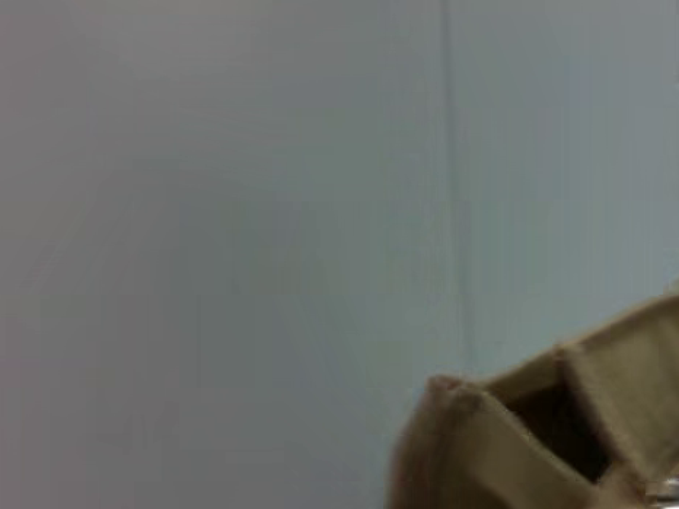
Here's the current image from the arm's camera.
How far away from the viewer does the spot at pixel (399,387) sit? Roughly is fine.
64 cm

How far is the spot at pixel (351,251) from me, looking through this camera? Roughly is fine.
59 cm

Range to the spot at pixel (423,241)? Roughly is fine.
65 cm

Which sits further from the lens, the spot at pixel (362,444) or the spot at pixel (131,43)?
the spot at pixel (362,444)

